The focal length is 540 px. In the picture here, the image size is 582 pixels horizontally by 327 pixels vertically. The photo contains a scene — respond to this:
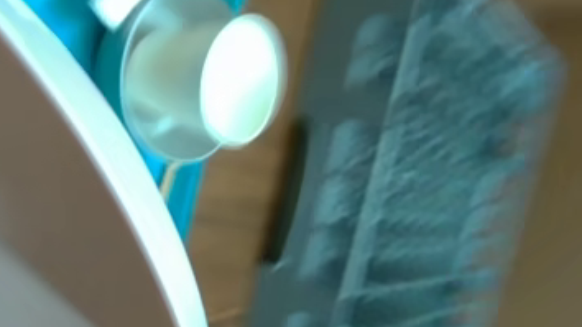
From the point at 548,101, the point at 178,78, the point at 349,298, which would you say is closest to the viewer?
the point at 178,78

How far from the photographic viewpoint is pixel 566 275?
3.017 feet

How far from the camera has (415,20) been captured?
0.480 m

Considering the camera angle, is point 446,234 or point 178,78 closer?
point 178,78

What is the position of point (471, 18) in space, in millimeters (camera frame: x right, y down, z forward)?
(197, -160, 649)

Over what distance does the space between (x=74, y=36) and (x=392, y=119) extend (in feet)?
0.903

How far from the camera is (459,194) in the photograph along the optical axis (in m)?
0.762

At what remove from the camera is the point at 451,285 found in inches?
31.73

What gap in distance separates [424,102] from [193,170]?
312 millimetres

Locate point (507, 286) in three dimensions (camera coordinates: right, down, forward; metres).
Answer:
(0.366, 0.214, 0.962)

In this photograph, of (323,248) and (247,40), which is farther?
(323,248)

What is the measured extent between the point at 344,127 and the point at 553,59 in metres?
0.516

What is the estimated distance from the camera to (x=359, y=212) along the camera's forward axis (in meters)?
0.487

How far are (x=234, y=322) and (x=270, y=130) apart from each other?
192mm

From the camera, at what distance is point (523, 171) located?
91.8 cm

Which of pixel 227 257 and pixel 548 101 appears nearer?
pixel 227 257

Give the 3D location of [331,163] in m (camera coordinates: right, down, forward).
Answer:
(0.035, 0.001, 0.502)

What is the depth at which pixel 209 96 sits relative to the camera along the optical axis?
0.310 meters

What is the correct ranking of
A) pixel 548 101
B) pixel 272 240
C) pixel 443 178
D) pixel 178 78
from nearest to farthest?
pixel 178 78, pixel 272 240, pixel 443 178, pixel 548 101

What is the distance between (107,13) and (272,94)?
113 millimetres

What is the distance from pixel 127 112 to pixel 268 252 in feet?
0.793

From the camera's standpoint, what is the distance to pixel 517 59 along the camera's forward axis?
793mm

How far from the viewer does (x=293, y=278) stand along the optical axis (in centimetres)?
51.2
